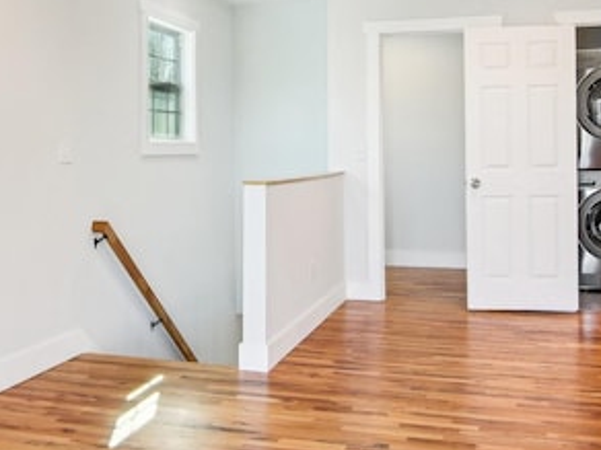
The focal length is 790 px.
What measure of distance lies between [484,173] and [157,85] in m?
2.45

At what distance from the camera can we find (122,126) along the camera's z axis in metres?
4.87

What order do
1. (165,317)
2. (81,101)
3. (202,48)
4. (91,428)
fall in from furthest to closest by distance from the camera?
(202,48) > (165,317) > (81,101) > (91,428)

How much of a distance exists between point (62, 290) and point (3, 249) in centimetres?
57

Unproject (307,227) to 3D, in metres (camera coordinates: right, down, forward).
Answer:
(0.04, 0.00, 5.02)

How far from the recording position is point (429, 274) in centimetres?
747

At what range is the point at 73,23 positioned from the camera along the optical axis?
425cm

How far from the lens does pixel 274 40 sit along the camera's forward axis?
6689 millimetres

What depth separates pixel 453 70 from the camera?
7715mm

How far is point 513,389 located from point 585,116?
3117 mm

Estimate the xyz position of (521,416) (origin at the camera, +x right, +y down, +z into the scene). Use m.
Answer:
(0.92, 0.79, 3.56)

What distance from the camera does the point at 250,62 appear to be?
267 inches

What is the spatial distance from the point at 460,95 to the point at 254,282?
4.30m

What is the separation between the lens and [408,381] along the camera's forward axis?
4037 mm

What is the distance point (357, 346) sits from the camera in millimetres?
4714

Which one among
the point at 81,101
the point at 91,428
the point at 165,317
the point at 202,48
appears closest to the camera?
the point at 91,428

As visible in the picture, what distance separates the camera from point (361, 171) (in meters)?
6.10

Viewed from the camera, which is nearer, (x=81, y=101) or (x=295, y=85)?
(x=81, y=101)

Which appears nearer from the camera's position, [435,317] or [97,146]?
[97,146]

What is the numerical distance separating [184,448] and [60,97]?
2071 millimetres

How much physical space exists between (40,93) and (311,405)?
205 cm

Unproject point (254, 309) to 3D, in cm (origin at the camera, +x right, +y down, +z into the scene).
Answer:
(-24, 42, 410)

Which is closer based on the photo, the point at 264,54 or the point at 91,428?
the point at 91,428
